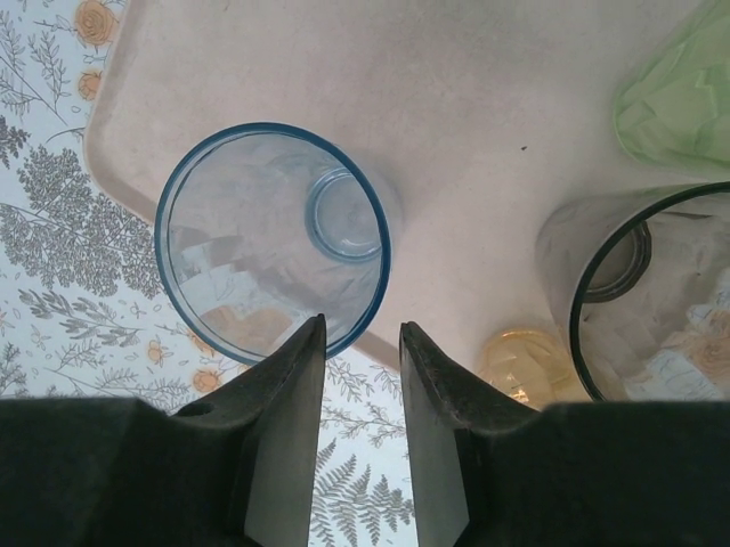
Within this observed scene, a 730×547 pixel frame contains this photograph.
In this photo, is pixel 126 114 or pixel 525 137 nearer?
pixel 525 137

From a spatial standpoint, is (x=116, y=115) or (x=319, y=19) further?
(x=116, y=115)

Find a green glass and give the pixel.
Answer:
[675,100]

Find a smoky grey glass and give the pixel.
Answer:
[650,299]

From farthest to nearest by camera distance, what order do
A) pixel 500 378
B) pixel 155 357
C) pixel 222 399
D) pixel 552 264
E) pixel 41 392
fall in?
1. pixel 41 392
2. pixel 155 357
3. pixel 500 378
4. pixel 552 264
5. pixel 222 399

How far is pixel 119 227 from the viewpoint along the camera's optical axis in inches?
12.62

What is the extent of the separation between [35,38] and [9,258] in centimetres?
16.3

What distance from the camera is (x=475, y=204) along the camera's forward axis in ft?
0.877

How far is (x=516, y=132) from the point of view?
0.837ft

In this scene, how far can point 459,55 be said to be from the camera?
0.252 metres

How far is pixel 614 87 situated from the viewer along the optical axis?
0.241 metres

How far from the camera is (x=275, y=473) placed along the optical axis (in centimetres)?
7.0

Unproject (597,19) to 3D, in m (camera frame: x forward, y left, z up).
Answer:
(0.236, -0.122, 0.134)

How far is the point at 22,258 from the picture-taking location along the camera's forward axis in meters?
0.343

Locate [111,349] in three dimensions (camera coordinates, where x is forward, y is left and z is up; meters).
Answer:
(0.345, 0.198, -0.060)

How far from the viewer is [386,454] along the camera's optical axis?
318mm

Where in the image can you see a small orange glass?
[522,362]

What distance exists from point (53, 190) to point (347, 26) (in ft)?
0.795

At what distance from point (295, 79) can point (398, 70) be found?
0.063 metres

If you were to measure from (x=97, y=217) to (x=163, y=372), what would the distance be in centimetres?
12.4
